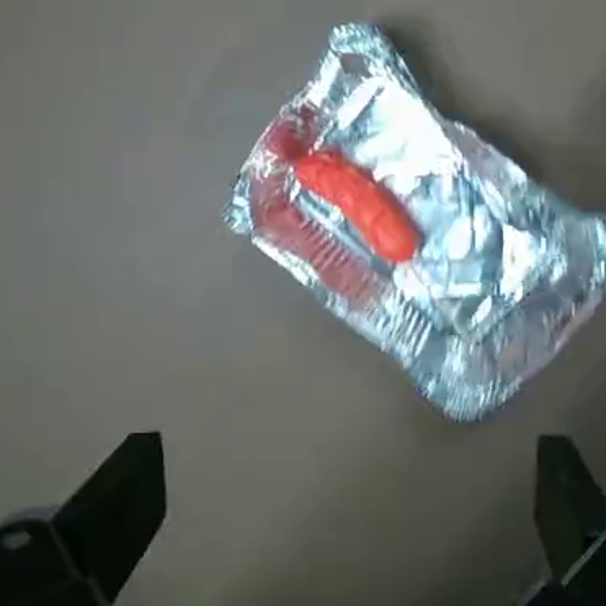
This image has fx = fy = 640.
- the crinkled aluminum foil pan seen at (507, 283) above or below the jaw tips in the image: Above
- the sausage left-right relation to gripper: Left
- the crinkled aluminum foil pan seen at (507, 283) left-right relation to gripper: Right
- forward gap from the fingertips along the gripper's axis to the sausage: 28 centimeters
